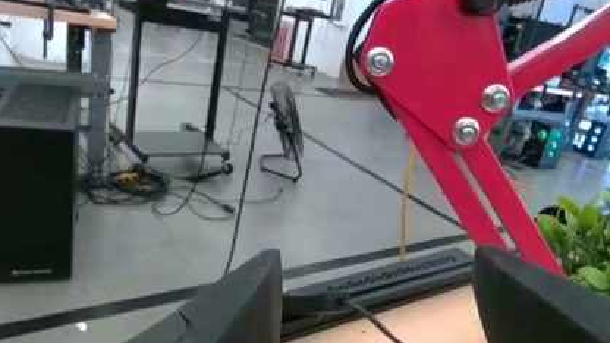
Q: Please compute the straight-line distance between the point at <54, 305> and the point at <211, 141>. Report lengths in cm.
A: 169.5 cm
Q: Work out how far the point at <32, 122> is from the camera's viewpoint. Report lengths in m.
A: 1.503 m
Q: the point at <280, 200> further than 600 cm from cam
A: no
